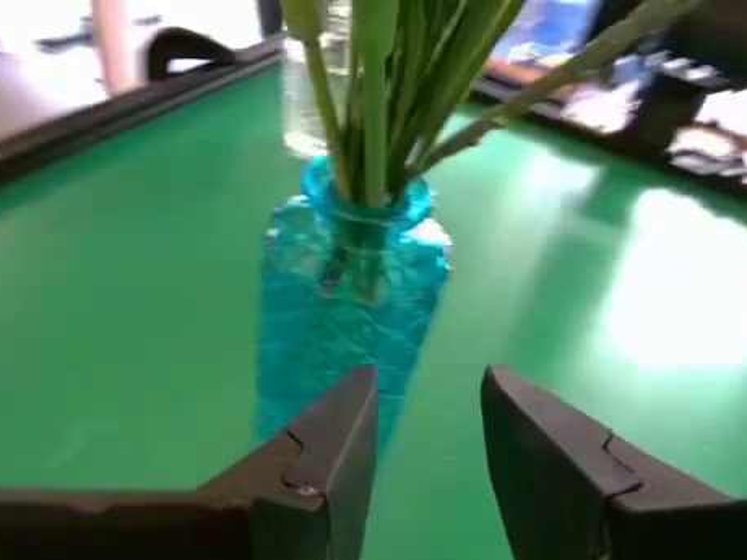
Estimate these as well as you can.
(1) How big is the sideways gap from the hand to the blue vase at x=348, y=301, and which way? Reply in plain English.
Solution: Laterally, the blue vase at x=348, y=301 lies away from the gripper tips by 2.0 cm to the left.
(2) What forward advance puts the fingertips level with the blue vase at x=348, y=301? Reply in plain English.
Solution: The forward distance from the fingertips along the gripper's axis to the blue vase at x=348, y=301 is 4.4 cm.
